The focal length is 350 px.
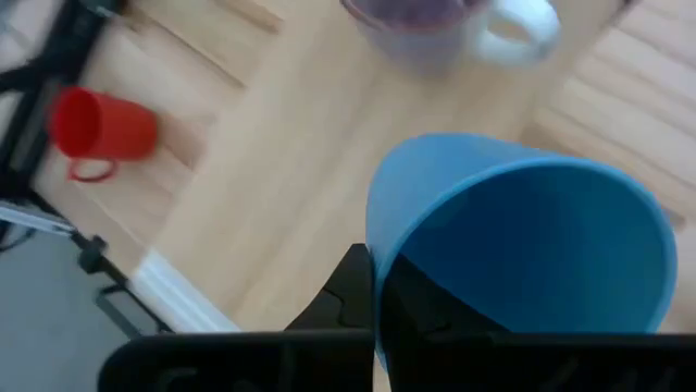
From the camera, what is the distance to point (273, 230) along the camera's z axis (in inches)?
11.39

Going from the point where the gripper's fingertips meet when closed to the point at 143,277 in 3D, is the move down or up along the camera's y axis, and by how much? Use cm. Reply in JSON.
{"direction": "down", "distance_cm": 5.5}

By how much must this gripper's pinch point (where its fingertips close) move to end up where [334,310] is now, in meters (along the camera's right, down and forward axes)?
(-0.013, 0.002, -0.044)

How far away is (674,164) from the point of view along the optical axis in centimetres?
33.6

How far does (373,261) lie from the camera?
0.306ft

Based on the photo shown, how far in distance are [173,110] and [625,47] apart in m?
0.546

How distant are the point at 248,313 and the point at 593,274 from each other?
0.840 ft

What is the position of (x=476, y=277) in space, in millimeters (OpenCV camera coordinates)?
(56, 33, 148)

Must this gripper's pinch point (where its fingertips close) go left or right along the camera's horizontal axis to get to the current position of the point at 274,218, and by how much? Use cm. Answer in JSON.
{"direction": "left", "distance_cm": 6.8}

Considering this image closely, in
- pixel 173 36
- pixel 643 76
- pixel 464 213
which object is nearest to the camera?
pixel 464 213

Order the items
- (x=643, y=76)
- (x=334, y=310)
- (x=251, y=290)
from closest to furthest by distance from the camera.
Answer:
(x=334, y=310), (x=251, y=290), (x=643, y=76)

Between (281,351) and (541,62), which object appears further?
(541,62)

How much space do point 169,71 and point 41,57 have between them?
0.169 metres

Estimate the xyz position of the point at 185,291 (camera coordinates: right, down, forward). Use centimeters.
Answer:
(-14.3, 8.3, 31.3)

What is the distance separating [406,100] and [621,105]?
0.814ft

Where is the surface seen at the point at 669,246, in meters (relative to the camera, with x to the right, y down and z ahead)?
(0.083, 0.012, 0.089)

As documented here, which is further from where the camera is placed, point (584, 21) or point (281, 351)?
point (584, 21)

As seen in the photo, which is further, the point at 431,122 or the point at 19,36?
the point at 19,36

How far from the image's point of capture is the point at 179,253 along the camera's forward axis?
314mm

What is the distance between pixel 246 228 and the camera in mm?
296

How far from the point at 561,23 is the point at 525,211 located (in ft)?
0.540

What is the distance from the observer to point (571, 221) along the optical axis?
119 millimetres

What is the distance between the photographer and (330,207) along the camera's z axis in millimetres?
275

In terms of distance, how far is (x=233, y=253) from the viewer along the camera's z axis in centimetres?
30.0

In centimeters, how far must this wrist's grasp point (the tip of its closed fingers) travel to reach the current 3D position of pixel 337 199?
16.5

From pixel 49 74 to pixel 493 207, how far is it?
61.5cm

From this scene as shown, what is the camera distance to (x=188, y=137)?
0.491 metres
